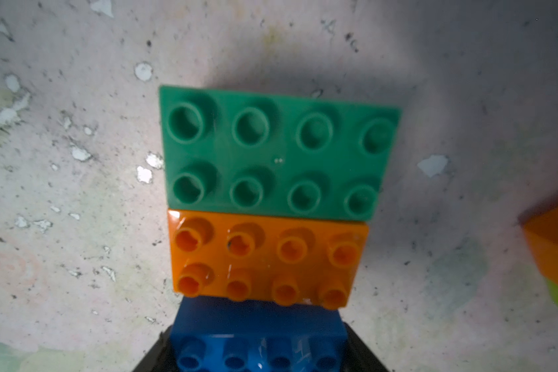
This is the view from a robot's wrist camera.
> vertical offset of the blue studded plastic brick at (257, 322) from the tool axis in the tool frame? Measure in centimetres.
1.4cm up
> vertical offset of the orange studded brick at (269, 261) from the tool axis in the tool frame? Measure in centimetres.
3.9cm up
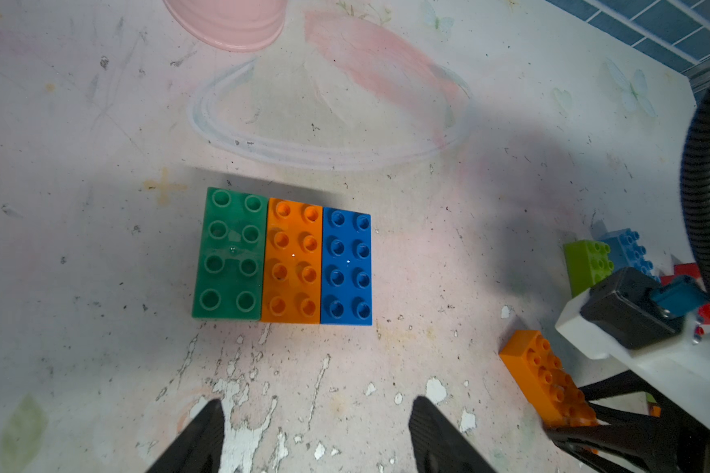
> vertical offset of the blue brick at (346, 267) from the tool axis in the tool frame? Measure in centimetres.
0.6cm up
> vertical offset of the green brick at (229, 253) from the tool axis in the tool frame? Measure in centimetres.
2.2cm up
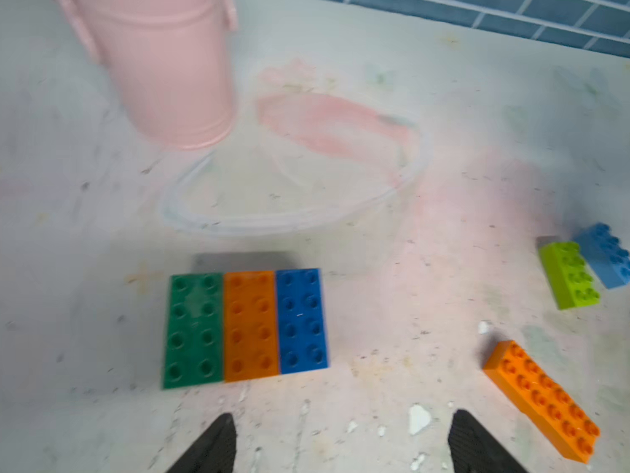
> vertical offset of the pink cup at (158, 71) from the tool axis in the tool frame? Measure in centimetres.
10.5cm up
